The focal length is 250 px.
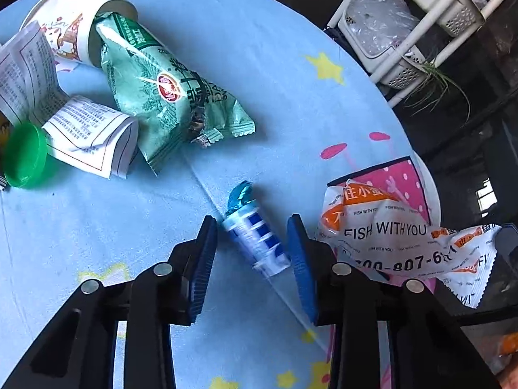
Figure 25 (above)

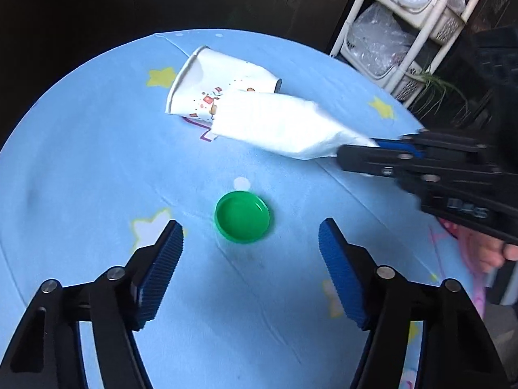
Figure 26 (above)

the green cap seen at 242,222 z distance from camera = 16.7 centimeters.
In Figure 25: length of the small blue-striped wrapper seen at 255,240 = 5.0 centimeters.
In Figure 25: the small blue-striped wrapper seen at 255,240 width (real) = 1.9 centimeters.
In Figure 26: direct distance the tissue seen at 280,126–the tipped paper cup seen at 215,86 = 6.9 centimeters.
